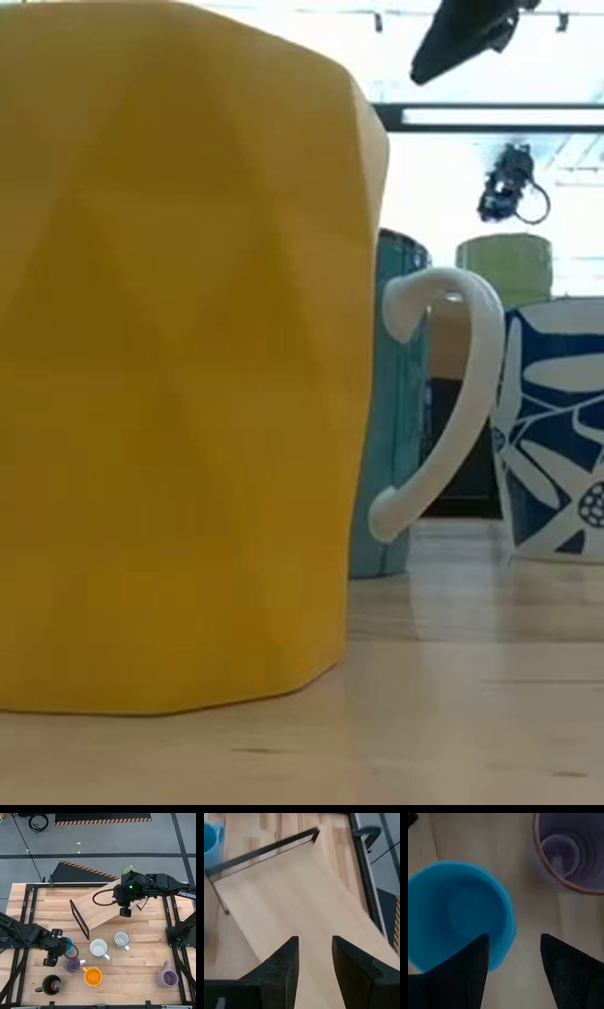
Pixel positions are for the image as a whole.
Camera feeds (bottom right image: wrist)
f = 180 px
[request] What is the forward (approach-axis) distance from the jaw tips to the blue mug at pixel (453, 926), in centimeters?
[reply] 9.4
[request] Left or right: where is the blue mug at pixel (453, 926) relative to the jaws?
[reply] left
